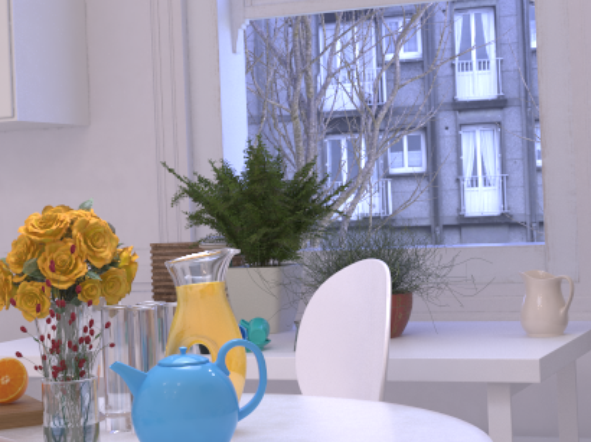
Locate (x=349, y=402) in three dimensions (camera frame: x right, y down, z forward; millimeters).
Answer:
(89, 295, 2088)

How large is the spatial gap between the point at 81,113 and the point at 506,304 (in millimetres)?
1512

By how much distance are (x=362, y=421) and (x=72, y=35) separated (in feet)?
8.29

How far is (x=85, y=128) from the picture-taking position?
4212 mm

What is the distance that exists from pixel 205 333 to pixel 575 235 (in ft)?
6.52

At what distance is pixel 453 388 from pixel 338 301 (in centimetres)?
127

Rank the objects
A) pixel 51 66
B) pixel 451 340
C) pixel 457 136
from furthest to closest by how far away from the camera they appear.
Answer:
pixel 457 136, pixel 51 66, pixel 451 340

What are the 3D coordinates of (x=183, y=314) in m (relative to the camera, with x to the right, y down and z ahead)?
(-0.16, 0.13, 1.85)

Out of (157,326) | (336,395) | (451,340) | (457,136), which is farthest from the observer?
(457,136)

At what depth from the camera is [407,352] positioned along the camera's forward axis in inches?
110

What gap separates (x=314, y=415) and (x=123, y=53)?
239cm

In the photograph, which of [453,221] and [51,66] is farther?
[453,221]

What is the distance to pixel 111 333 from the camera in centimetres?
192

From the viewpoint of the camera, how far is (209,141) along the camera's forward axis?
13.4 feet

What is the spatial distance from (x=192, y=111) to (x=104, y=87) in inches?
12.4

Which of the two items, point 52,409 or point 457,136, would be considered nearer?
point 52,409

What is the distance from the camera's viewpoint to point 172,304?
1916mm

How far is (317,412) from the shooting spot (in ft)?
6.58

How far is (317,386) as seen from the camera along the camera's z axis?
258 centimetres

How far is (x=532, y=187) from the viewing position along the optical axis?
699 centimetres

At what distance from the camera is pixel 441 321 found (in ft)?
11.3

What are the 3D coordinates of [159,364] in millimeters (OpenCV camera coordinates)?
(-175, 186, 1675)

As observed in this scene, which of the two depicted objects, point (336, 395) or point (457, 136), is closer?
point (336, 395)
